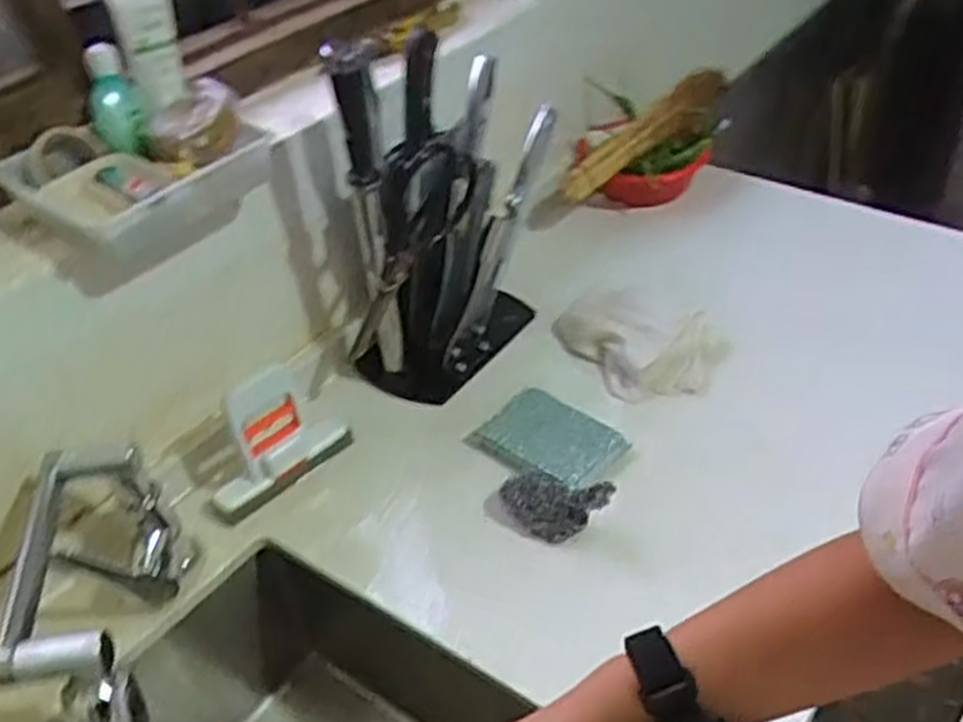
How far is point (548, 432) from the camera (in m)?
0.844
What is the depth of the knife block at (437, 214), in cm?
89.9
